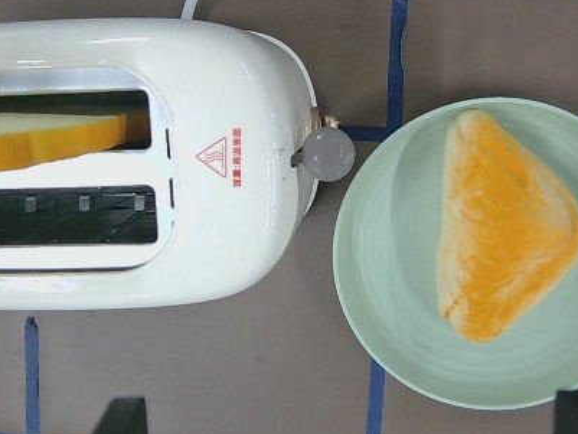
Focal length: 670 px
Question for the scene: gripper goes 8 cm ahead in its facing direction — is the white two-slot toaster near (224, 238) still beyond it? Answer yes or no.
yes

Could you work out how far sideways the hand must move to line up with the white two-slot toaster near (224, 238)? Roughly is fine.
left by 0.04 m

